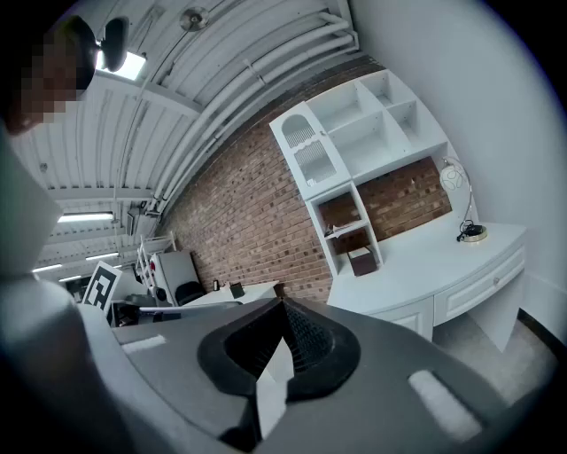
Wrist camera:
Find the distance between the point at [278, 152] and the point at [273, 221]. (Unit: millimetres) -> Estimated: 656 mm.
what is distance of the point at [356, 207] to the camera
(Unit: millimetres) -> Approximately 936 mm.
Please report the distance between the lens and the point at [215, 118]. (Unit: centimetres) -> Roughly 111.3 cm from the viewpoint.
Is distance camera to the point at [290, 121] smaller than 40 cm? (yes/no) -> no
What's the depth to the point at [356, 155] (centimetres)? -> Maybe 83.1 cm.
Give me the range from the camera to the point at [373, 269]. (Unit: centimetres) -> It's about 60.5 cm away.
